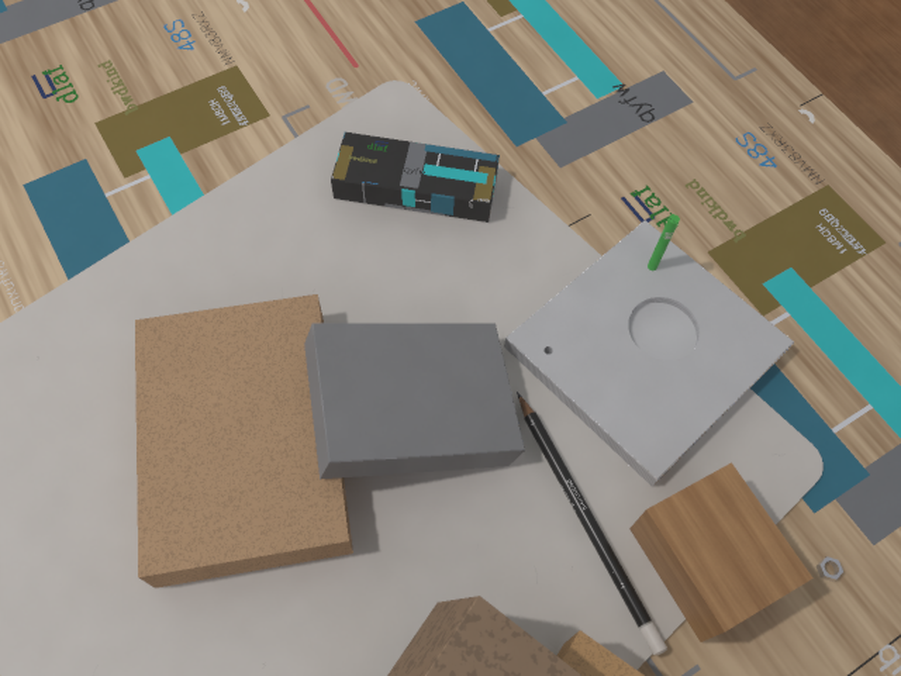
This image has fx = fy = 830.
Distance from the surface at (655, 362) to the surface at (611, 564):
10.7cm
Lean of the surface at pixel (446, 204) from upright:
1°
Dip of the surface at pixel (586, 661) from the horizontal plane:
0°
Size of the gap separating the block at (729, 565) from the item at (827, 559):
2.2cm
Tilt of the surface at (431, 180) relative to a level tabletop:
0°
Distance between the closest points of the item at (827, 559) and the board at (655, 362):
8.0cm
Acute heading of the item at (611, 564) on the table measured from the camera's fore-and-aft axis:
29°
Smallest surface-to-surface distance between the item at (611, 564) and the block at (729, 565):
1.4cm
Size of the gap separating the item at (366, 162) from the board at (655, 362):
6.3cm
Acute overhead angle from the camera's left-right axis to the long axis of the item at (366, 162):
10°
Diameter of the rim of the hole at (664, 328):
3.8cm
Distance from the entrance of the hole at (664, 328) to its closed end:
0.6cm
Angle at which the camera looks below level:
63°
